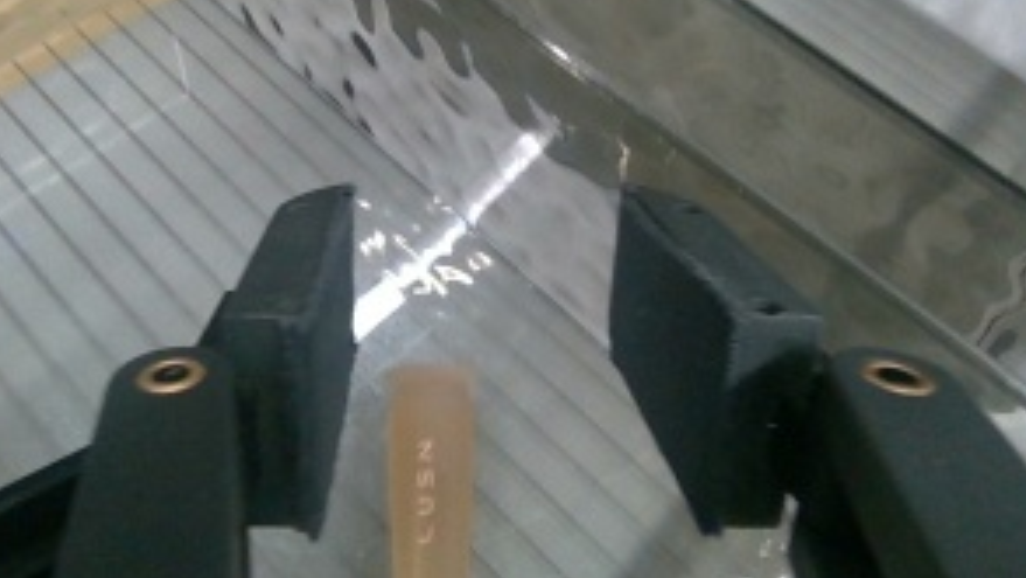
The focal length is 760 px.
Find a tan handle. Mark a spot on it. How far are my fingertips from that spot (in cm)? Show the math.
Where the fingertips would meet: pixel (481, 249), depth: about 11.4 cm
Tan handle: pixel (428, 436), depth: about 17.5 cm
Forward = object depth - fingertip depth = 17.5 - 11.4 = 6.1 cm
Right of the fingertips: about -0.7 cm
Down from the fingertips: about 4.7 cm
Straight-line distance = sqrt(forward^2 + right^2 + down^2) = sqrt(6.1^2 + (-0.7)^2 + 4.7^2) = 7.7 cm
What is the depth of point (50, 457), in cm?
16.8
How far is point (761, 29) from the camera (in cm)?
14.8
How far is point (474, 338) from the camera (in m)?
0.189
